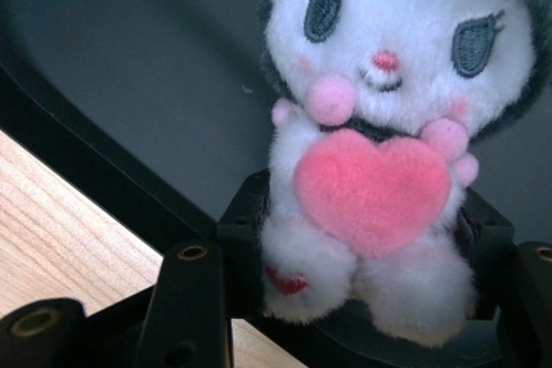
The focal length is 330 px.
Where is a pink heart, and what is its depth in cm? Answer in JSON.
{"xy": [371, 187], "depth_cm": 6.2}
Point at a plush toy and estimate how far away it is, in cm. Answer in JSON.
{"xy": [400, 74], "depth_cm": 5.9}
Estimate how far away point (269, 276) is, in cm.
7.3
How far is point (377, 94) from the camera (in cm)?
6.0
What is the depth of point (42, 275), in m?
0.132
